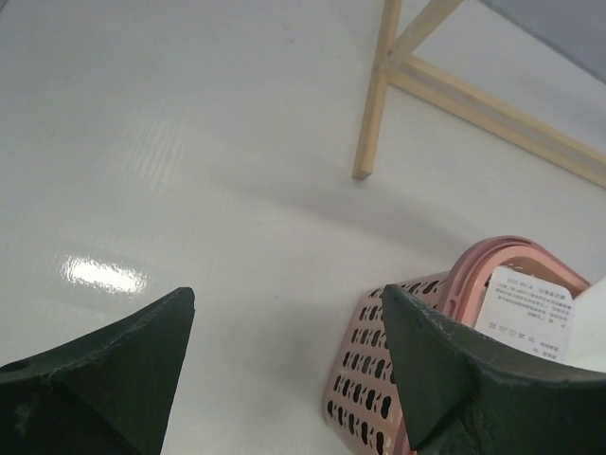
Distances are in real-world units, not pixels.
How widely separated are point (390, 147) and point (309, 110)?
103mm

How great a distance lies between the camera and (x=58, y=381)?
0.065 meters

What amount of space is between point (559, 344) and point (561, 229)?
0.367m

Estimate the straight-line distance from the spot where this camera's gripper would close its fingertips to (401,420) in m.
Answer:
0.133

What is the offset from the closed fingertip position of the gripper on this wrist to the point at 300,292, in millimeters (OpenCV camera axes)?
(1, 35, 208)

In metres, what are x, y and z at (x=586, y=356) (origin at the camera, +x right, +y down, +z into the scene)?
(0.185, 0.083, 0.241)

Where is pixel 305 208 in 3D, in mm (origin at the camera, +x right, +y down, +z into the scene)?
(-2, -23, 372)

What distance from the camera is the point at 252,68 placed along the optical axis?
0.376 meters

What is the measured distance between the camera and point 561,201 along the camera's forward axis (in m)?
0.514

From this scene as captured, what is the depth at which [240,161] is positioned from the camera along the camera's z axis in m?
0.356

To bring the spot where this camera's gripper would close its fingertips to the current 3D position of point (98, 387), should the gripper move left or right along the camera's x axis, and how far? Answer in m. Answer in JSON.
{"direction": "left", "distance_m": 0.037}

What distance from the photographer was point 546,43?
569 millimetres

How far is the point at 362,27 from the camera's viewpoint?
43.6 cm

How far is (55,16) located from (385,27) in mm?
338

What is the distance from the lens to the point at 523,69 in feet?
1.749

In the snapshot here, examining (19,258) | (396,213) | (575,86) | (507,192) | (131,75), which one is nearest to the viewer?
(19,258)

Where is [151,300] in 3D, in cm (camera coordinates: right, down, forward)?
(-13.1, 5.9, 30.8)

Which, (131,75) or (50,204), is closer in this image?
(50,204)

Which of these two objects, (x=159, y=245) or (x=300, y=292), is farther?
(x=300, y=292)

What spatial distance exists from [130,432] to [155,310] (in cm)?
3.3

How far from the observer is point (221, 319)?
0.326 m

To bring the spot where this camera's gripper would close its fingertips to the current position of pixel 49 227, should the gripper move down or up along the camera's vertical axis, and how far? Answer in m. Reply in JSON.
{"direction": "up", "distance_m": 0.027}

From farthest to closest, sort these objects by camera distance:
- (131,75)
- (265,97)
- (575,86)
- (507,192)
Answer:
(575,86), (507,192), (265,97), (131,75)

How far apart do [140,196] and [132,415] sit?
0.257m

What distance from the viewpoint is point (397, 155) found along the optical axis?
1.390ft

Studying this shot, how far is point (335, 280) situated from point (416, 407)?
266 millimetres
